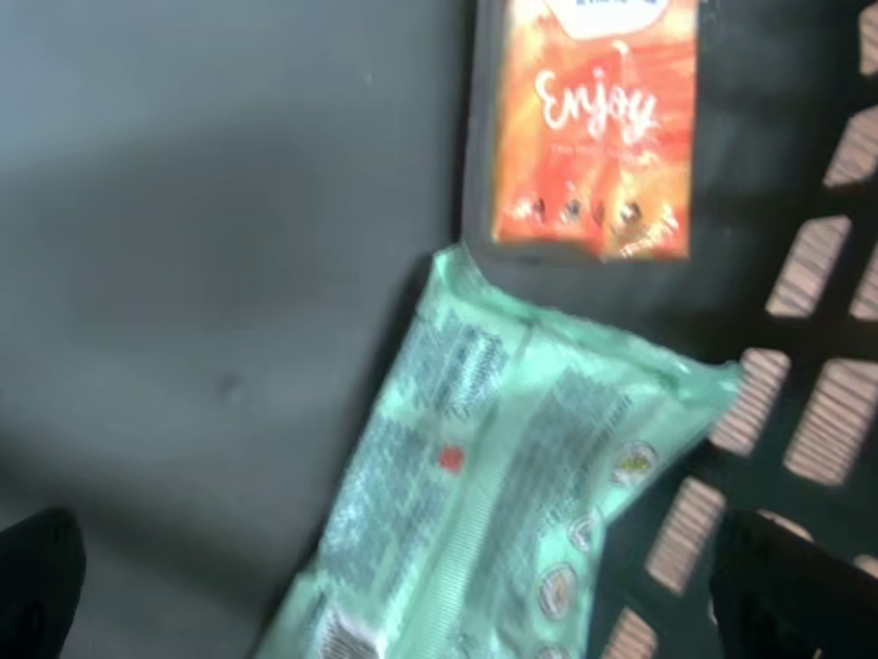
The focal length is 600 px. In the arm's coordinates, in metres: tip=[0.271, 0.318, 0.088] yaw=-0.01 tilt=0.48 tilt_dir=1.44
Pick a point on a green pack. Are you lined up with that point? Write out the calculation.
Green pack: at (487, 475)
Spot straight below the gripper: (372, 477)
Offset right in the image ≈ 0.027 m
Offset up in the image ≈ 0.001 m
Image right, in the arm's axes = (cos(yaw), sin(yaw)) = (cos(-0.01), sin(-0.01)) = (1.000, -0.010)
Image up, in the arm's axes = (-sin(yaw), cos(yaw)) = (0.010, 1.000)
Move = offset right × image right + offset up × image up = 0.027 × (1.000, -0.010) + 0.001 × (0.010, 1.000) = (0.027, 0.001) m
New position = tip + move = (0.271, 0.318) + (0.027, 0.001) = (0.298, 0.319) m
Length of the move = √(0.027² + 0.001²) = 0.027 m
Lined up (within 0.02 m)? 0.027 ≥ 0.02, so no
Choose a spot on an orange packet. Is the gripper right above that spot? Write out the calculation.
Orange packet: at (591, 121)
Spot straight below the gripper: (372, 477)
Offset right in the image ≈ 0.049 m
Offset up in the image ≈ 0.082 m
Image right, in the arm's axes = (cos(yaw), sin(yaw)) = (cos(-0.01), sin(-0.01)) = (1.000, -0.010)
Image up, in the arm's axes = (-sin(yaw), cos(yaw)) = (0.010, 1.000)
Move = offset right × image right + offset up × image up = 0.049 × (1.000, -0.010) + 0.082 × (0.010, 1.000) = (0.050, 0.082) m
New position = tip + move = (0.271, 0.318) + (0.050, 0.082) = (0.321, 0.400) m
Length of the move = √(0.050² + 0.082²) = 0.096 m
Lined up (within 0.02 m)? 0.096 ≥ 0.02, so no
